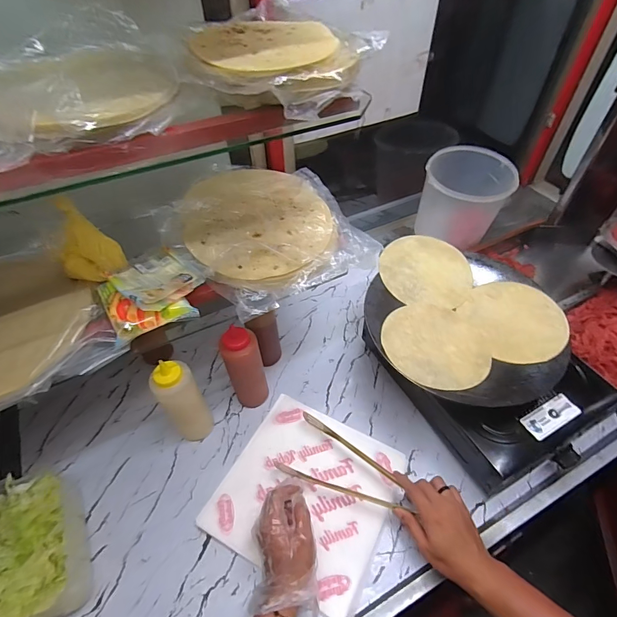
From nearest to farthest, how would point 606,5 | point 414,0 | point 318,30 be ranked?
1. point 318,30
2. point 414,0
3. point 606,5

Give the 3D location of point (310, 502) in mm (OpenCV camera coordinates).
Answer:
(4, 307, 571)

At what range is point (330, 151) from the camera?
3.543 ft

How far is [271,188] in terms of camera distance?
63.6 cm

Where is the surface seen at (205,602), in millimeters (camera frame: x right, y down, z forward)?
(-142, 406, 494)

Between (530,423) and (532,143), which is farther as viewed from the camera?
(532,143)

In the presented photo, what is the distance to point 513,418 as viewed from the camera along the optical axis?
567 mm

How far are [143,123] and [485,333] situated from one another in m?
0.576

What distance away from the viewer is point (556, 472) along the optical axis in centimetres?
59.3

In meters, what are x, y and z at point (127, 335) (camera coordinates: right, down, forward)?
(-0.223, 0.034, 0.458)

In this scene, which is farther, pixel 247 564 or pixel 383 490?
pixel 383 490

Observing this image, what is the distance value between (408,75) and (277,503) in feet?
2.570

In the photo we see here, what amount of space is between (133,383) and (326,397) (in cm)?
38.6

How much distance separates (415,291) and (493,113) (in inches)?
32.93

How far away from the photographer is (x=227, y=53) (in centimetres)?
37.4

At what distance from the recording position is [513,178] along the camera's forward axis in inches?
34.10

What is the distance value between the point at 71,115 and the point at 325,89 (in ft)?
0.756

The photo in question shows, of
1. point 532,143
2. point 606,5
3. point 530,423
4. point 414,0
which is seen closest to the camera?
point 530,423

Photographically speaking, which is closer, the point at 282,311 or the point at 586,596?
the point at 282,311

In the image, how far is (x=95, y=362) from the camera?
442 mm

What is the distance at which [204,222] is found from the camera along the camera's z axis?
0.560m

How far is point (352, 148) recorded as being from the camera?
1.101 metres

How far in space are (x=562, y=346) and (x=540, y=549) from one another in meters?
1.218
